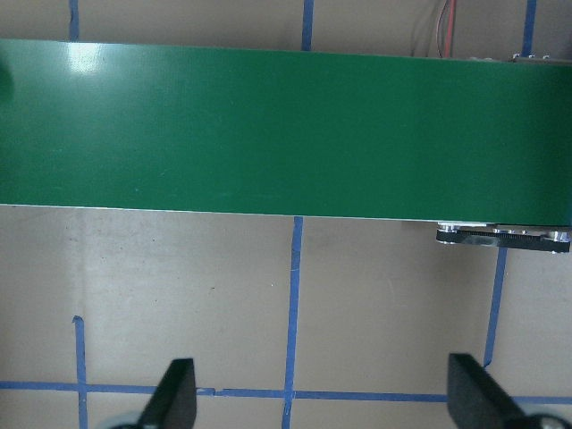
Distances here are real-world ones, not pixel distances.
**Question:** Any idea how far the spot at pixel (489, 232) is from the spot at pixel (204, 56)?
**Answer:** 0.322m

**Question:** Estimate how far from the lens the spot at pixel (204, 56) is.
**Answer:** 0.370m

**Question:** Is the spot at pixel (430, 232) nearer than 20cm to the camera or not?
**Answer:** nope

